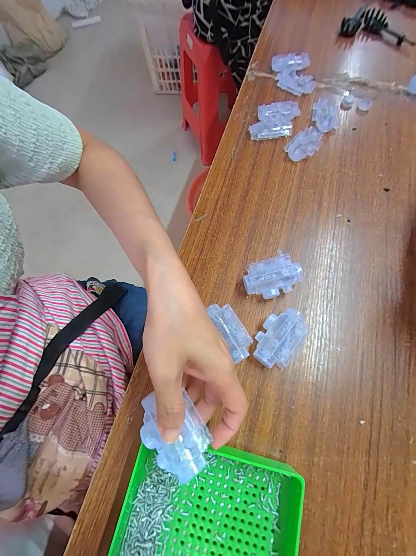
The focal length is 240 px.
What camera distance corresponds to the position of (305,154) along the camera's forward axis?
14.76 inches

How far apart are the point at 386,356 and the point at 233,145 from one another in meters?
0.371

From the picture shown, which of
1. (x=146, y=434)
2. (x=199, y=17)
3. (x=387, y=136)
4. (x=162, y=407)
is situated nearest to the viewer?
(x=162, y=407)

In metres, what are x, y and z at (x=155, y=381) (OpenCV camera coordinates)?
(-0.038, 0.074, 0.169)

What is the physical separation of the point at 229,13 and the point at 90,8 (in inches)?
57.13

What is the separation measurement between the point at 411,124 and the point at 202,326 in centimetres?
49.5

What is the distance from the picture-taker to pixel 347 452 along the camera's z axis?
0.759 feet

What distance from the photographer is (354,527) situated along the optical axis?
0.685 feet

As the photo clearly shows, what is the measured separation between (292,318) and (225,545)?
21.7 cm

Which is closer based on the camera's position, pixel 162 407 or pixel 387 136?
pixel 162 407

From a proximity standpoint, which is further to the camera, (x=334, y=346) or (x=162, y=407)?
(x=334, y=346)

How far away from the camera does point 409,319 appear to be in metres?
0.278

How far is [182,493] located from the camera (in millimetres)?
219

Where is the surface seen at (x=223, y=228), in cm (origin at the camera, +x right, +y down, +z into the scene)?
(2.3, -6.9, 34.3)

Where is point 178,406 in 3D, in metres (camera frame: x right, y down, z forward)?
(-0.021, 0.096, 0.173)

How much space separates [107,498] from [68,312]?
24.0cm

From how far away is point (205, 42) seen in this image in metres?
0.867

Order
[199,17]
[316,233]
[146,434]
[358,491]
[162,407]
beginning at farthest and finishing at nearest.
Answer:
[199,17] → [316,233] → [358,491] → [146,434] → [162,407]

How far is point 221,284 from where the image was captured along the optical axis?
31.2 cm

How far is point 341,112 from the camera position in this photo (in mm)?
410

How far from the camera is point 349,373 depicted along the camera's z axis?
0.260 meters

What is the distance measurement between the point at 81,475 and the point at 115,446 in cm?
14.6

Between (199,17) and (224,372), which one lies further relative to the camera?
(199,17)
